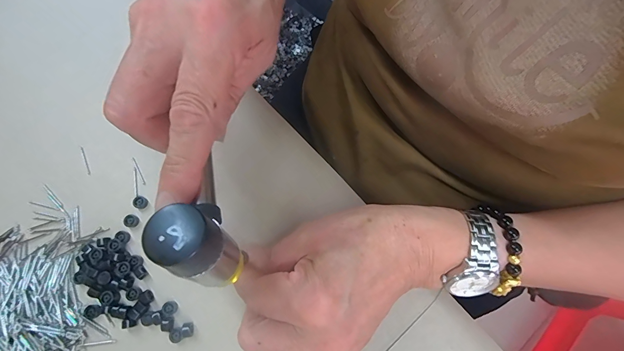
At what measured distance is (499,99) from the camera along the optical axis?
6.00 inches

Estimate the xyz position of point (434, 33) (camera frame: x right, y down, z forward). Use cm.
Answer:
(6.6, -7.6, 17.2)

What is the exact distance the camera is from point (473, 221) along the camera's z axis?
7.61 inches

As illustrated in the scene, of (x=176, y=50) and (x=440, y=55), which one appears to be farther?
(x=440, y=55)

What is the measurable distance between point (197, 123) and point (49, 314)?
7.45 inches

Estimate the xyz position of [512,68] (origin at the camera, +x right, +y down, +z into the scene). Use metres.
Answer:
(0.095, -0.051, 0.151)

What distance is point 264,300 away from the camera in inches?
6.94

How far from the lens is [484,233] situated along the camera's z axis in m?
0.189

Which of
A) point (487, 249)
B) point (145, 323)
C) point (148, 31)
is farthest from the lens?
point (145, 323)

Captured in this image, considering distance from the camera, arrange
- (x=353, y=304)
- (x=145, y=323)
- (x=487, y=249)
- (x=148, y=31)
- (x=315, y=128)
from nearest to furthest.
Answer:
(x=148, y=31)
(x=353, y=304)
(x=487, y=249)
(x=145, y=323)
(x=315, y=128)

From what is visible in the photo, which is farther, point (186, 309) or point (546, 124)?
point (186, 309)

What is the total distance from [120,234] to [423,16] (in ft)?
0.799

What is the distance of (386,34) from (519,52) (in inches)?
2.86

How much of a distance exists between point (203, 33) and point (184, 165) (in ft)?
0.180

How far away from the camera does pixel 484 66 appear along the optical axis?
0.500 ft

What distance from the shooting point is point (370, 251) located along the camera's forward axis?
6.84 inches

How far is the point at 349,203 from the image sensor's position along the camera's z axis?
24.0 cm

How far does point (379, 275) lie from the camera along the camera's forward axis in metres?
0.173

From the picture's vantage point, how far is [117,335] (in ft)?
0.700

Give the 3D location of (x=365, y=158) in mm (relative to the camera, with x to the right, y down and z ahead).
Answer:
(46, -15, 272)

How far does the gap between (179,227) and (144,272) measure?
5.58 inches
